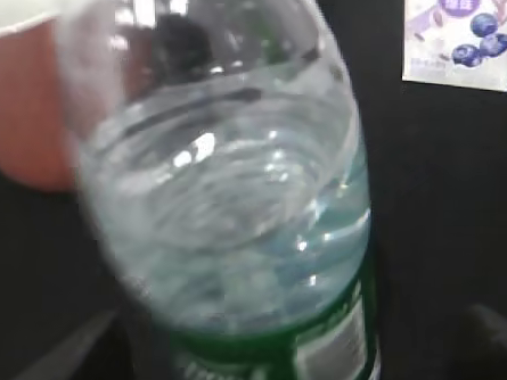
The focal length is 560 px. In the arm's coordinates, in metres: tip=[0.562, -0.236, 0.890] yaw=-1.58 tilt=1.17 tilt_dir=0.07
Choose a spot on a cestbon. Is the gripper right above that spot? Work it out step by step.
Cestbon: pixel (240, 247)
Where the gripper would land: (294, 354)
Gap right in the picture ≈ -0.004 m
Gap up in the picture ≈ 0.005 m
Picture right, in the arm's axes = (cos(yaw), sin(yaw)) = (cos(-1.58), sin(-1.58)) = (-0.009, -1.000)
Picture up, in the arm's axes = (-sin(yaw), cos(yaw)) = (1.000, -0.009)
Move = gap right · picture right + gap up · picture up = -0.004 · (-0.009, -1.000) + 0.005 · (1.000, -0.009) = (0.005, 0.004) m
Target = tip + move = (0.562, -0.236) + (0.005, 0.004) = (0.567, -0.232) m
Length of the move = √(0.005² + 0.004²) = 0.006 m
Lined up (within 0.02 m)? 0.006 < 0.02, so yes
